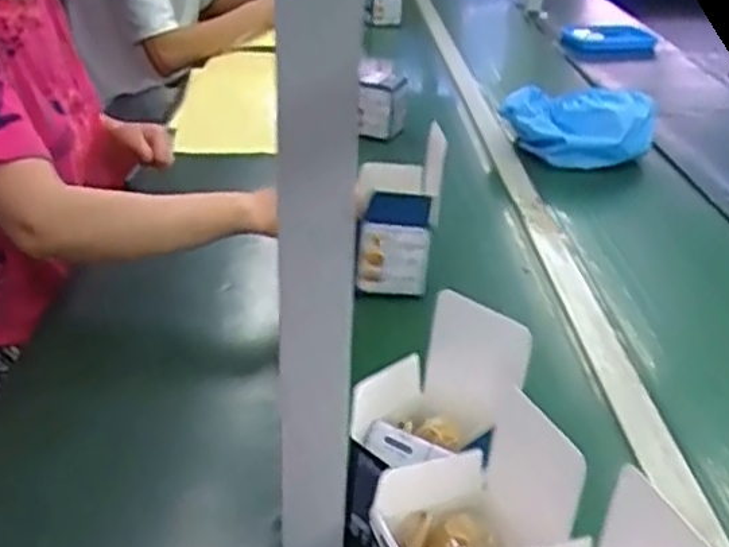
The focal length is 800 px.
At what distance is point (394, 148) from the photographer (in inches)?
56.75

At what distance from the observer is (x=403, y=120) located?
142.9cm

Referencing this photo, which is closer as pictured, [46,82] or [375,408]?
[375,408]

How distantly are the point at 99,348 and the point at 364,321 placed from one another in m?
0.30

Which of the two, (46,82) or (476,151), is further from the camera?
(476,151)

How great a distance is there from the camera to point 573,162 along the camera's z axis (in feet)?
4.27

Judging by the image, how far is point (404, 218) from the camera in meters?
0.89

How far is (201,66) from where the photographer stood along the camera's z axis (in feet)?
6.55

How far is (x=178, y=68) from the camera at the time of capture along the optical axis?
193.8 centimetres

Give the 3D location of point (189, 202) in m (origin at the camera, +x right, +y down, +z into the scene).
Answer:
(-0.190, -0.077, 0.875)

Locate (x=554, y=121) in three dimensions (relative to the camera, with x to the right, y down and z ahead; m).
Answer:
(0.301, -0.240, 1.274)

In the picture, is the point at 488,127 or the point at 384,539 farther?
the point at 488,127

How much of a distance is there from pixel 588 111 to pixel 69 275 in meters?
0.81

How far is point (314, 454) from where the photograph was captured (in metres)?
0.51

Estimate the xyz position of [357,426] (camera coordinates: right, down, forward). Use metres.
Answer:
(-0.005, 0.109, 0.575)

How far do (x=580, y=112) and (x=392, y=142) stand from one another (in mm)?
330

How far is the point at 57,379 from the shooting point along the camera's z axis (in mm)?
878

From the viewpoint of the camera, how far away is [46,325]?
0.93 meters

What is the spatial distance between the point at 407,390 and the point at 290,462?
12.7 centimetres

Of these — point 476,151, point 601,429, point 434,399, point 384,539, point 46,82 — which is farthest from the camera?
point 476,151

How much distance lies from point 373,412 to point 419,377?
4.9 cm

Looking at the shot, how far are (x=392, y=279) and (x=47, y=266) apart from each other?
39.3 cm

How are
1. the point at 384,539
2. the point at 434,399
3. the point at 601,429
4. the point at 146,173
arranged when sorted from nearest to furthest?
the point at 384,539
the point at 434,399
the point at 601,429
the point at 146,173
